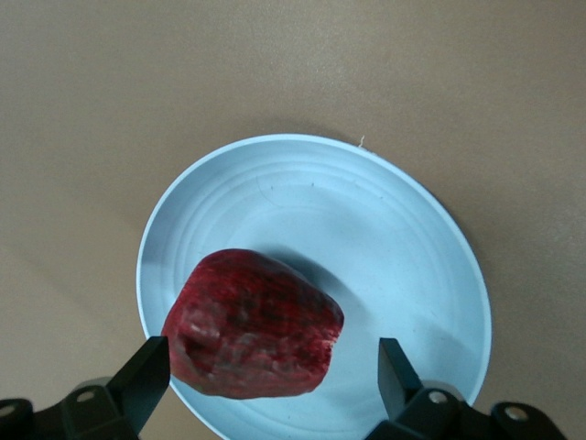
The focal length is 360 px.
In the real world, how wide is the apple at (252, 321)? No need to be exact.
7 cm
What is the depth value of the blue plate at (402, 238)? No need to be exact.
18 cm
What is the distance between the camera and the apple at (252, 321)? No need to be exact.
15 cm
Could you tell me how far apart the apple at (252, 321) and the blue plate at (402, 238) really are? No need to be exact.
9 cm
